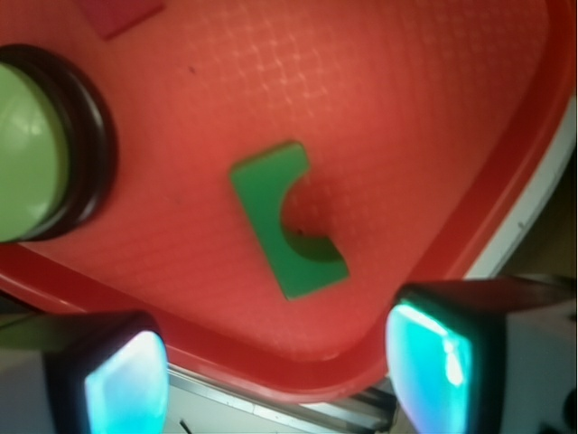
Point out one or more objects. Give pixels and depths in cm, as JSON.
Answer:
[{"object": "block", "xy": [276, 225], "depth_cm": 11.6}]

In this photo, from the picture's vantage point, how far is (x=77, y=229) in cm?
14.1

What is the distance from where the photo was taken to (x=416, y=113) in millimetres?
140

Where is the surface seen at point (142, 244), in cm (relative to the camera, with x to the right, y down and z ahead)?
(-6.6, 1.1, 14.6)

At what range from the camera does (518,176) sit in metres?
0.139

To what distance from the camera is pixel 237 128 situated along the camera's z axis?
13.4 cm

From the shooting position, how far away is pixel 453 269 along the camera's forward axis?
151 mm

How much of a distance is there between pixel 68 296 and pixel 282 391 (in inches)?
4.94

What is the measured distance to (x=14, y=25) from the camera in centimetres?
11.3

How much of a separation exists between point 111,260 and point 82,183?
47mm

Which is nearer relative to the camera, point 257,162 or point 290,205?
point 257,162

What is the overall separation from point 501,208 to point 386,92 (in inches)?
3.22

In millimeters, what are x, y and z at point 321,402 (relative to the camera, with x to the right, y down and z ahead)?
(28, 108, 172)

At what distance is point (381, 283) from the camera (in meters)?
0.166

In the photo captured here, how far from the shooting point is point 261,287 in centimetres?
15.9

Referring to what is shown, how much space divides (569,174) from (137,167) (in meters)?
0.249

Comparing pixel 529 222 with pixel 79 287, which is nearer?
pixel 79 287

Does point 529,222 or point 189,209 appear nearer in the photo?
point 189,209
